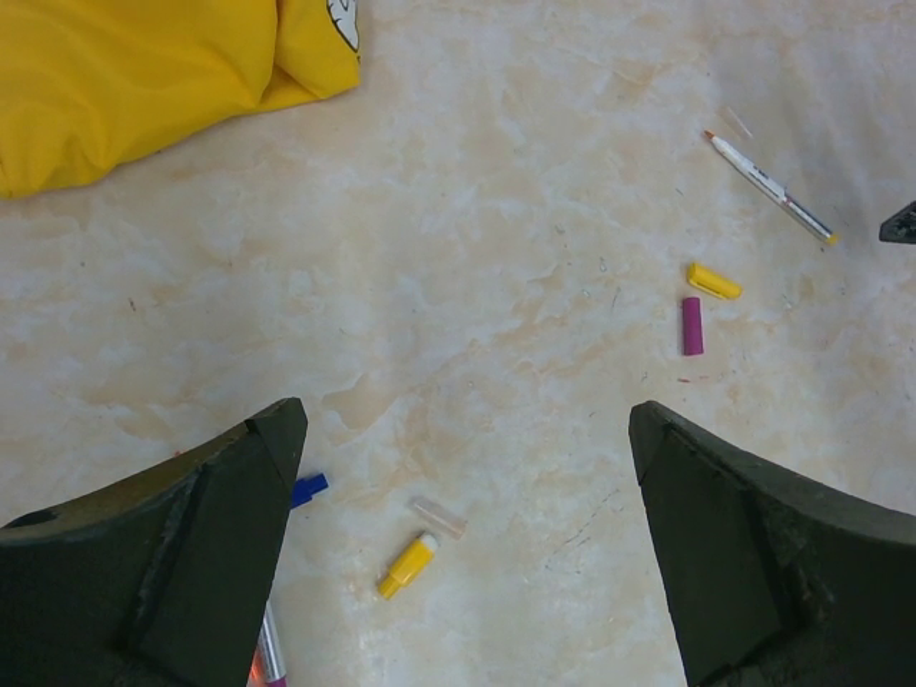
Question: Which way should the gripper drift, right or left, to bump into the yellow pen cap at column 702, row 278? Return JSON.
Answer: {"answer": "right"}

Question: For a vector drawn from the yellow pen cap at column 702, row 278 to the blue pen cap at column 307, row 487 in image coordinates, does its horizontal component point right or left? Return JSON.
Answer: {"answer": "left"}

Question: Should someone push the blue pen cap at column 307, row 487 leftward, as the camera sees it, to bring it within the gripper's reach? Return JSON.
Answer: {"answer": "no"}

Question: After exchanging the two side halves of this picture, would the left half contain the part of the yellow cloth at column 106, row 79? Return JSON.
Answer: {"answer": "no"}

